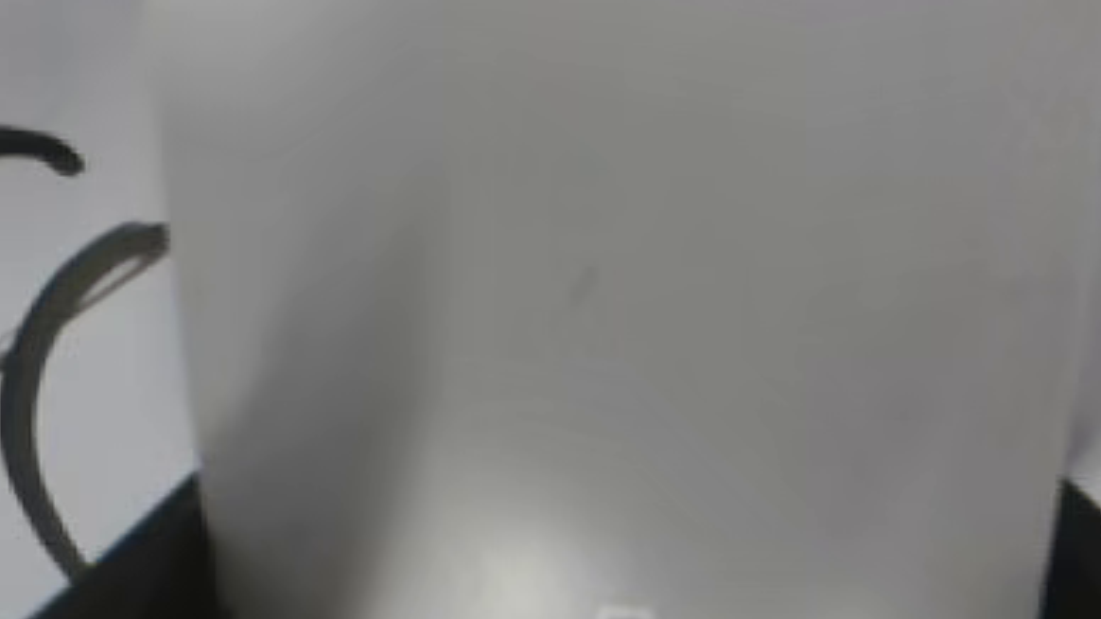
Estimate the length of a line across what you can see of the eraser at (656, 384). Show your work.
Real size ≈ 6.3 cm
Edge pixels: (191, 384), (1074, 384)
Apparent size = 1074 - 191 = 883 px
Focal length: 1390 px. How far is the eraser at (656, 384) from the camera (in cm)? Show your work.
Distance = focal length × real size / apparent size = 1390 × 6.3 / 883 = 9.9 cm
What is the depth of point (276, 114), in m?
0.09
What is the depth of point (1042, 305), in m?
0.10
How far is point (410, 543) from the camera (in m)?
0.10
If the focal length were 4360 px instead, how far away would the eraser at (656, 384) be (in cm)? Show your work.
Distance = focal length × real size / apparent size = 4360 × 6.3 / 883 = 31.1 cm
